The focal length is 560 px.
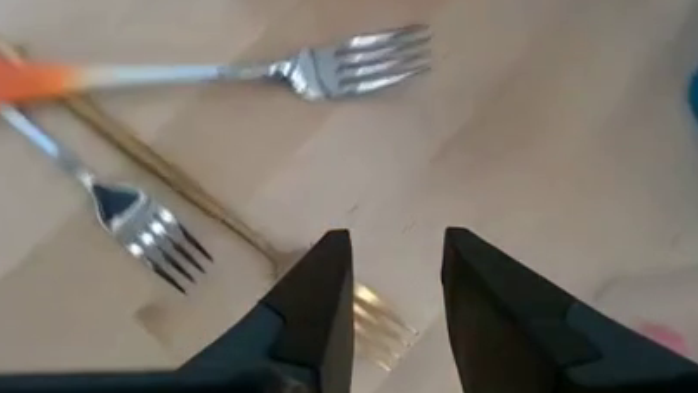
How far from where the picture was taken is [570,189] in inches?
10.58

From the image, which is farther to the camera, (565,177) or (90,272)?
(565,177)

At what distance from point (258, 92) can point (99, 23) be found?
0.244 ft

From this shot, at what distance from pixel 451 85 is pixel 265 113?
0.09m

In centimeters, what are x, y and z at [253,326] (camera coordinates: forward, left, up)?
(6.8, 1.2, -1.6)

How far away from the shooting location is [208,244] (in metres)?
0.23

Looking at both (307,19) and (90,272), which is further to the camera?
(307,19)

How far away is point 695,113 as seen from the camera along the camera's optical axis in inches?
11.11

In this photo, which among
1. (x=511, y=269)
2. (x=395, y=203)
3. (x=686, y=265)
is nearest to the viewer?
(x=511, y=269)

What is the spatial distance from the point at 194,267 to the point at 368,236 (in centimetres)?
7.4

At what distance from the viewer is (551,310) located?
0.239 ft

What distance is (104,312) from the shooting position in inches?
8.68

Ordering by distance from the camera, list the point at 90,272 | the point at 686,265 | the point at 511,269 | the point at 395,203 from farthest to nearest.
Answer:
1. the point at 686,265
2. the point at 395,203
3. the point at 90,272
4. the point at 511,269

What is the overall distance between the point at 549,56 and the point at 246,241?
0.565 feet

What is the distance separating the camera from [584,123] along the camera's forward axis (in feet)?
0.90

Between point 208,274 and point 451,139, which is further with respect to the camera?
point 451,139

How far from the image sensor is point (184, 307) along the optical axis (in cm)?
22.7

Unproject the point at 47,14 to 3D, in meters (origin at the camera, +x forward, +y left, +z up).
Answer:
(0.232, 0.129, 0.078)

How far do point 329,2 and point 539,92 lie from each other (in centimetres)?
11.0

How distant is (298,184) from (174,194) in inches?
2.06

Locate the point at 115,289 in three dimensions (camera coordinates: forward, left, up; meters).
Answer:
(0.222, 0.093, -0.037)

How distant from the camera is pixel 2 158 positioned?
22.1 cm

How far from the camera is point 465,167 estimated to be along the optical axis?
0.26 metres
